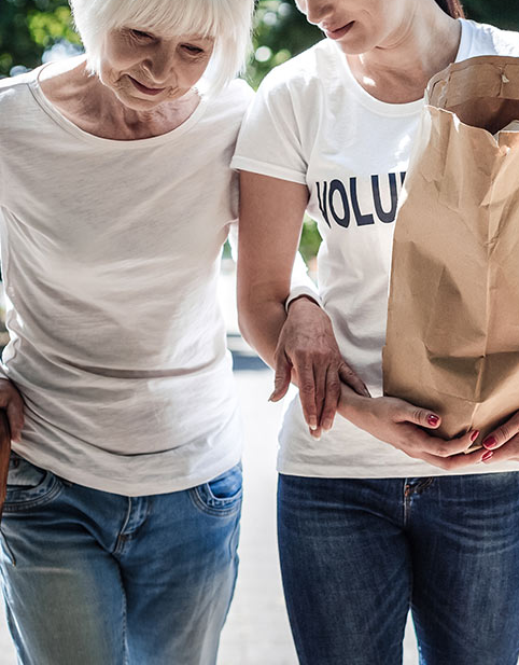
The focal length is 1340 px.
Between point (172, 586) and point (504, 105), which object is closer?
point (504, 105)

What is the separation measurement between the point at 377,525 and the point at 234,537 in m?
0.38

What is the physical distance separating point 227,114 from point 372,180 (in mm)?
363

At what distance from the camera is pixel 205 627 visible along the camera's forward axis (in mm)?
2657

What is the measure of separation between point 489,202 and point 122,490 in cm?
93

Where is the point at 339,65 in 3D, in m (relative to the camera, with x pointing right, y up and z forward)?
(0.15, 0.49, 2.49)

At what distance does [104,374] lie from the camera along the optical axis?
2.58m

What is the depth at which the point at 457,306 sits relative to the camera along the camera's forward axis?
85.0 inches

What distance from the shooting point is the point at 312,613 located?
250 cm

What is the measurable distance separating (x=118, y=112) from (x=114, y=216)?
200 millimetres

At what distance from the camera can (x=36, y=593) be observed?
249cm

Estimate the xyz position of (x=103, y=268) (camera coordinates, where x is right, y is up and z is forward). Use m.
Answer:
(-0.29, 0.12, 2.53)

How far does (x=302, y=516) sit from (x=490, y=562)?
36cm

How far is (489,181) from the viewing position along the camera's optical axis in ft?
6.73

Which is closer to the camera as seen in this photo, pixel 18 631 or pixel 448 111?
pixel 448 111

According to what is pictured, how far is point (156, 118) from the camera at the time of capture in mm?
2557

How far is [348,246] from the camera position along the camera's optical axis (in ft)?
7.94

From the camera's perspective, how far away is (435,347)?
2.19 metres

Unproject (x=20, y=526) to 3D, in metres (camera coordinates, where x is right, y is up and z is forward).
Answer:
(-0.45, -0.37, 2.54)

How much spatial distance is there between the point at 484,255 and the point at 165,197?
27.4 inches

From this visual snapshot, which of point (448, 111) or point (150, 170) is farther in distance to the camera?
point (150, 170)
